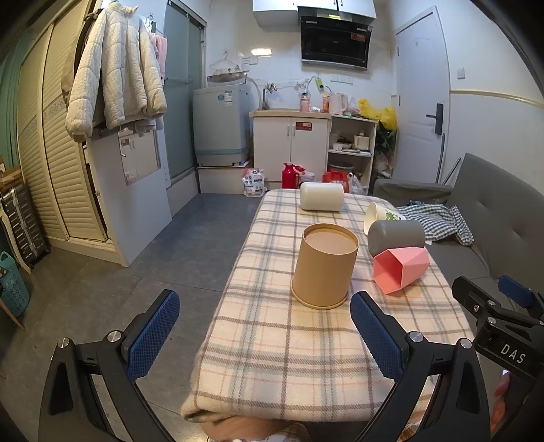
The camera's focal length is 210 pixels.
(1) If both were the same real size, which would look smaller in the photo: the cream cup at pixel x=321, y=201 or the pink faceted cup at pixel x=401, y=269?
A. the cream cup B. the pink faceted cup
Solution: A
(2) Which side, right or left, should the arm veer to avoid clipping the grey cup at pixel x=396, y=236?
A. right B. left
Solution: B
(3) If a cord tied at the lens exactly reached the tan cup at pixel x=323, y=267, would it be too short for the white printed cup at pixel x=379, y=216?
A. no B. yes
Solution: B
